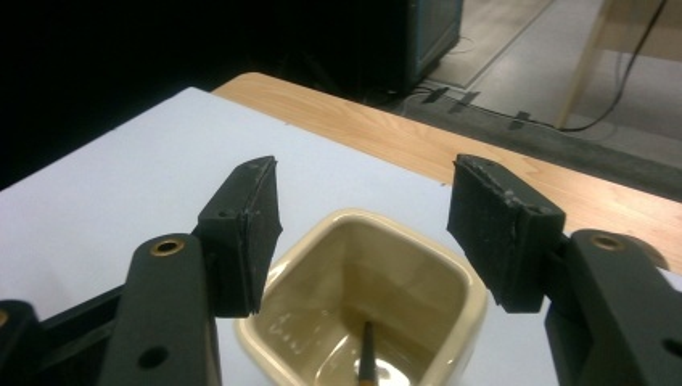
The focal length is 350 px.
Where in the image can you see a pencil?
(367, 356)

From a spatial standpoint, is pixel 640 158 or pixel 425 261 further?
pixel 640 158

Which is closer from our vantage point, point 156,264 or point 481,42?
point 156,264

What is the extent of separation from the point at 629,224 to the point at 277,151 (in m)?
0.335

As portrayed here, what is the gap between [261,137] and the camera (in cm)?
40.4

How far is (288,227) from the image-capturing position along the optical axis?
307 millimetres

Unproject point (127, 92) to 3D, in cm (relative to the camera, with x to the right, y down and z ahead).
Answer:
(-54.3, -25.6, 88.7)

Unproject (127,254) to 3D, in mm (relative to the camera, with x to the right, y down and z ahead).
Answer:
(-186, 55, 304)

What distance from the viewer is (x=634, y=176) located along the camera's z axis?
3.910 feet

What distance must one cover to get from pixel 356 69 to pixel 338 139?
1.114 m

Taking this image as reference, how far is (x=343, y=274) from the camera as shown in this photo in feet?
0.650

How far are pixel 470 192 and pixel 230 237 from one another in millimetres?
66

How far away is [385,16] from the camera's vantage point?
4.663ft

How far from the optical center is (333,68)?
4.791ft

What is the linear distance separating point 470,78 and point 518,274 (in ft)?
6.171

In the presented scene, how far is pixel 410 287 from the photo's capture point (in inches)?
7.13

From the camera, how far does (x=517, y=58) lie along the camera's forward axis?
183.7cm

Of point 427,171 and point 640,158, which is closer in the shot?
point 427,171
